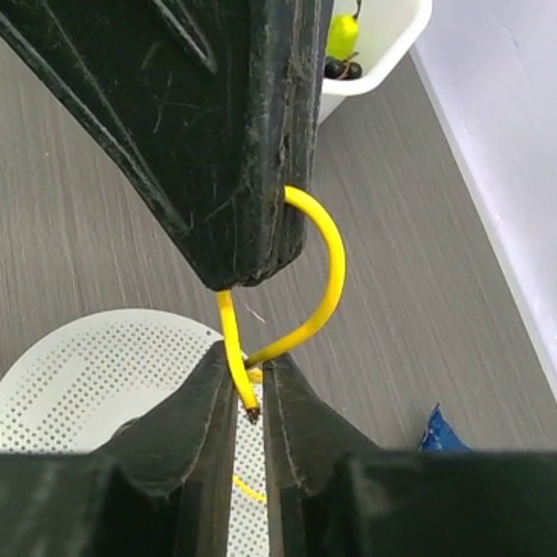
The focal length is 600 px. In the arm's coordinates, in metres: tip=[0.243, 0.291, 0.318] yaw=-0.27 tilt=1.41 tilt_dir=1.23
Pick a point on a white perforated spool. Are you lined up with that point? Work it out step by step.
White perforated spool: pixel (101, 370)
Spot straight below the gripper: (58, 521)
Gap right in the image ≈ 0.002 m
Gap up in the image ≈ 0.082 m
Image right, in the arm's axes = (cos(yaw), sin(yaw)) = (cos(-0.27), sin(-0.27)) = (0.964, -0.267)
Image up, in the arm's axes = (-sin(yaw), cos(yaw)) = (0.267, 0.964)
Move = gap right × image right + gap up × image up = 0.002 × (0.964, -0.267) + 0.082 × (0.267, 0.964) = (0.024, 0.079) m
Target = tip + move = (0.243, 0.291) + (0.024, 0.079) = (0.267, 0.370) m
Distance to move = √(0.024² + 0.079²) = 0.083 m
Lined up (within 0.02 m)? 0.083 ≥ 0.02, so no
